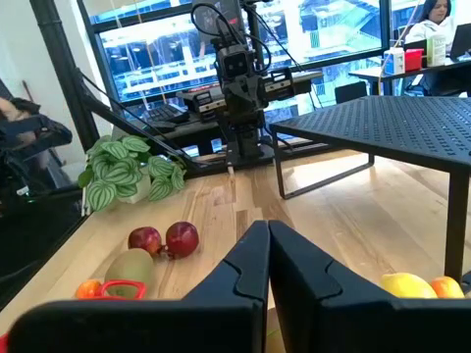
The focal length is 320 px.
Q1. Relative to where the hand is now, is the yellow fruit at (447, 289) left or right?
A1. right

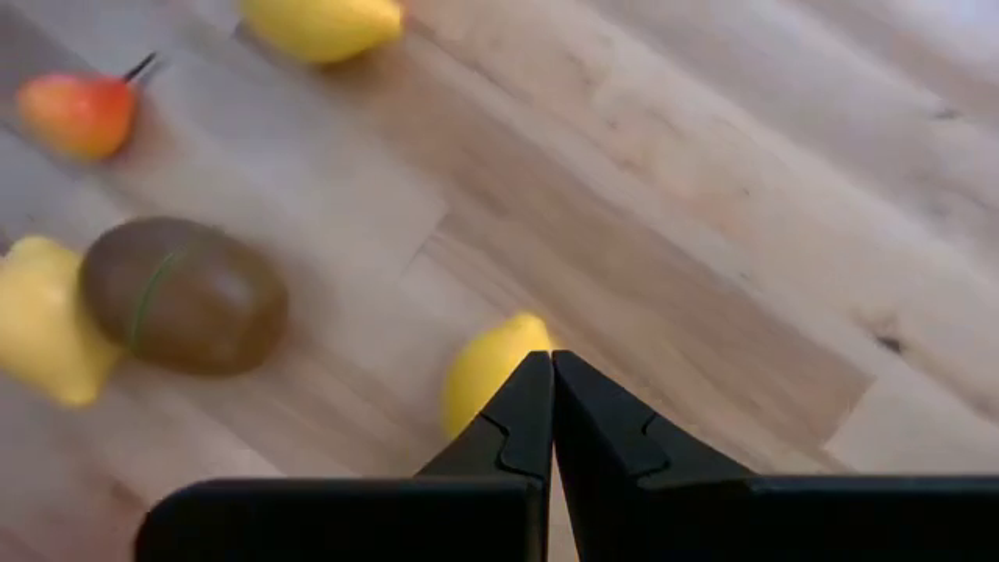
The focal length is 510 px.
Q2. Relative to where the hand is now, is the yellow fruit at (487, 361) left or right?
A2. left

